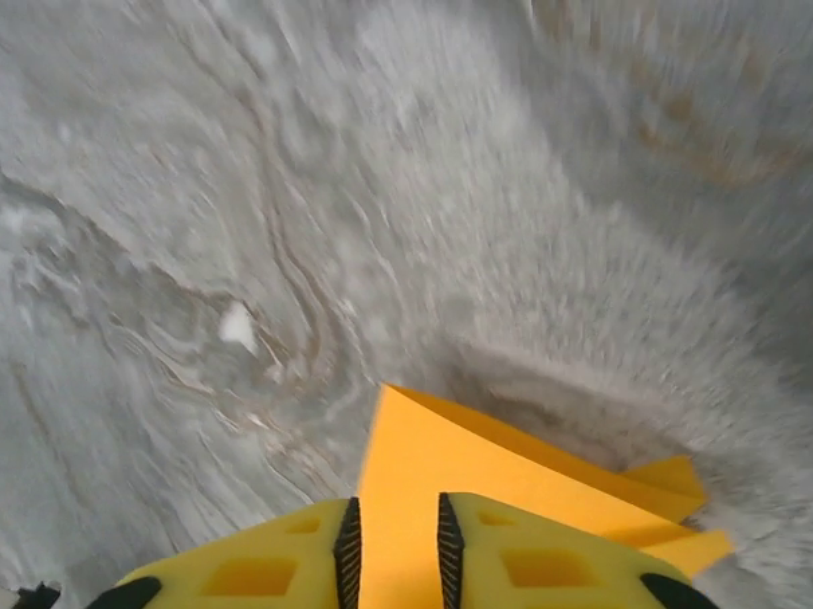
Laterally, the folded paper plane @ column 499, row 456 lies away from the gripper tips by 1.0 inches to the right.
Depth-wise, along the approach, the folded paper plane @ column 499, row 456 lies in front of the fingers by 1.2 inches.
